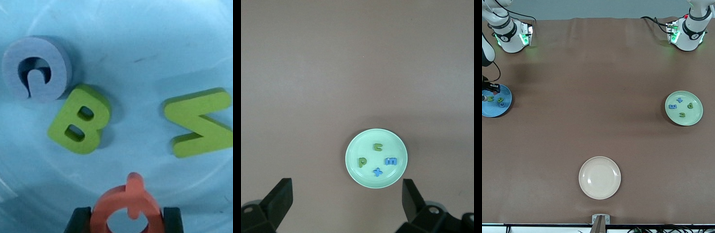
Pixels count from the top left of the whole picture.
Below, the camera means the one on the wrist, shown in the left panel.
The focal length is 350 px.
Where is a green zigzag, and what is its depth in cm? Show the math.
Location: (200, 121)
Edges: (195, 94), (208, 152)
Size in the image = √((208 − 195)² + (152 − 94)²) = 59 px
Actual size ≈ 2.9 cm
Distance = focal length × actual size ÷ size in the image = 350 × 2.9 ÷ 59 = 17.2 cm
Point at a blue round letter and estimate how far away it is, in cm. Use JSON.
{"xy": [38, 68], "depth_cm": 16.3}
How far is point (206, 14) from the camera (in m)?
0.156
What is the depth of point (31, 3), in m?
0.156
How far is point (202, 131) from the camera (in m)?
0.166
